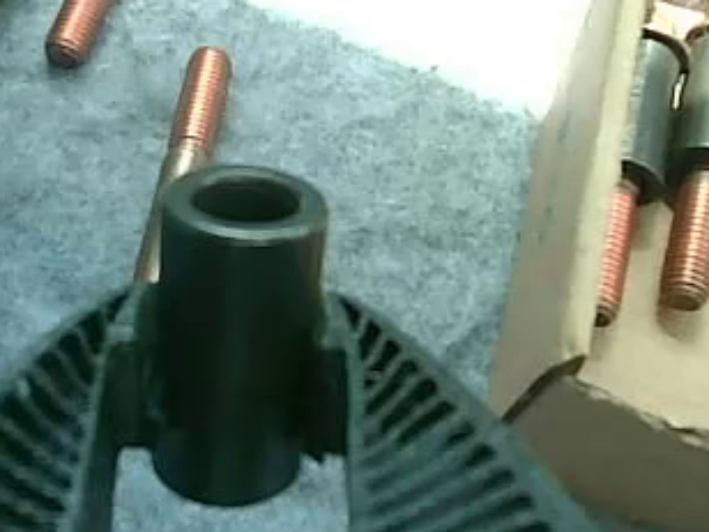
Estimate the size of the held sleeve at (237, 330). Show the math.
True span: about 3.9 cm
Endpoints: (224, 507), (250, 167)
Span in pixels = sqrt((250 - 224)^2 + (507 - 167)^2) = 341 px
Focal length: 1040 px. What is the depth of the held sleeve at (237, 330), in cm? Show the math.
Depth = focal length * true span / span in pixels = 1040 * 3.9 / 341 = 11.9 cm
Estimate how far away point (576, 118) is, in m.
0.193
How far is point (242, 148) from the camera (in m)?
0.220
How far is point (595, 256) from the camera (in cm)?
15.7
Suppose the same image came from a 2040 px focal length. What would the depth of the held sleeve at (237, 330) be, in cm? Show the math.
Depth = focal length * true span / span in pixels = 2040 * 3.9 / 341 = 23.3 cm
